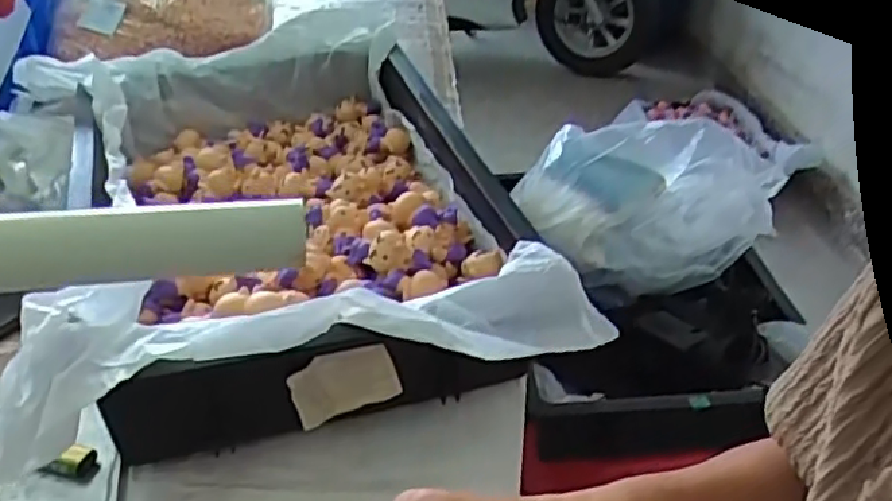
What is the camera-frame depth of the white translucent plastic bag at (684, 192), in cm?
90.9
